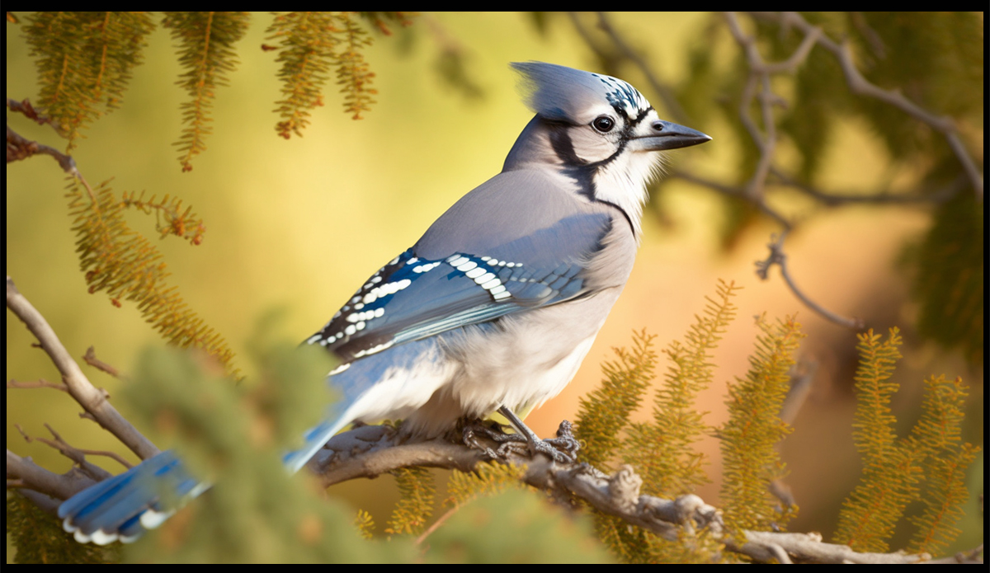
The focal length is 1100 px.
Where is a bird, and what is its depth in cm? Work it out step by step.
Pixel: (469, 289)
Edge pixels: (83, 542), (682, 126)
Apparent span = sqrt((682 - 83)**2 + (542 - 126)**2) = 729 px
True span ~ 25.5 cm
Distance = focal length * true span / apparent span = 1100 * 25.5 / 729 = 38.5 cm
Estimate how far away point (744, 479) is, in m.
0.328
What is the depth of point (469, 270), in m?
0.380
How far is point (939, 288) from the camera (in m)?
0.537
